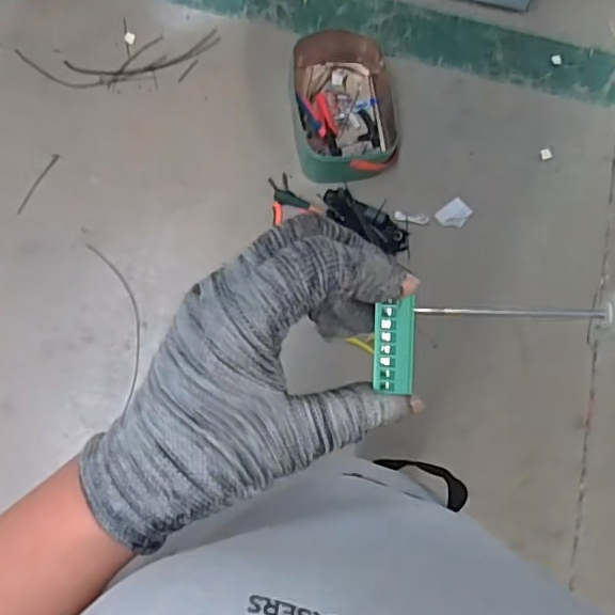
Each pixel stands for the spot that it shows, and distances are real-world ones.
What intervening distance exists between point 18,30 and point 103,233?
526 millimetres

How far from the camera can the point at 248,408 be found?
22.9 cm

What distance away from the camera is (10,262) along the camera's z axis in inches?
51.59

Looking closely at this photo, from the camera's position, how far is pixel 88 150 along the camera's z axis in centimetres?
138.6

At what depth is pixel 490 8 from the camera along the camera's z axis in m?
1.534

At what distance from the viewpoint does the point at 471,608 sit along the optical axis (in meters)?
0.219

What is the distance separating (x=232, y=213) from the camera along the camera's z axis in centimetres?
139.7

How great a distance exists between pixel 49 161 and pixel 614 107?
4.369 feet

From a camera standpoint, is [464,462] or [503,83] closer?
[464,462]

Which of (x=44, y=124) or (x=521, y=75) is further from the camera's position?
(x=521, y=75)

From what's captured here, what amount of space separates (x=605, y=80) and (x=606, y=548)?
3.582ft

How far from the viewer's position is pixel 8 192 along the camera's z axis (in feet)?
4.416

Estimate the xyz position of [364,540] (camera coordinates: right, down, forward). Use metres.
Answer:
(0.023, 0.096, 0.257)

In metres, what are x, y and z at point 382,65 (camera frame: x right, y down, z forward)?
(0.171, -0.549, 1.421)

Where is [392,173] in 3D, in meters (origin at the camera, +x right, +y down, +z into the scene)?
(0.192, -0.304, 1.421)

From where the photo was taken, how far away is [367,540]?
259 millimetres

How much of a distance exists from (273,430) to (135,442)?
5.3 centimetres

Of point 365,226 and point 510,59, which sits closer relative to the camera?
point 365,226

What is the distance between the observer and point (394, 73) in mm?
1421

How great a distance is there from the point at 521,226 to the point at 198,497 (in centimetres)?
135.8

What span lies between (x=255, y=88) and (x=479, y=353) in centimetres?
78.9
